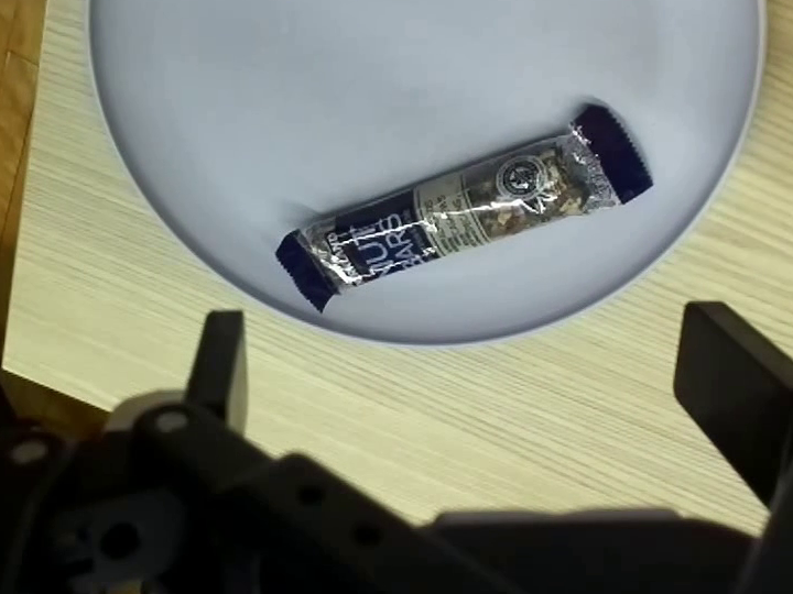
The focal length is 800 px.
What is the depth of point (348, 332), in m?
0.401
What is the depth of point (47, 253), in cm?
43.5
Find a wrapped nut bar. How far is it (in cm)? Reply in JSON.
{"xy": [464, 210], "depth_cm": 33.8}
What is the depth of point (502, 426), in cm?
43.2
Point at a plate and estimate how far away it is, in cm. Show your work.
Position in the image: (358, 36)
Opposite edges: (100, 102), (755, 102)
Apparent size = 755 - 100 = 655 px
Real size ≈ 26.5 cm
Distance from the camera = focal length * real size / apparent size = 800 * 26.5 / 655 = 32.4 cm
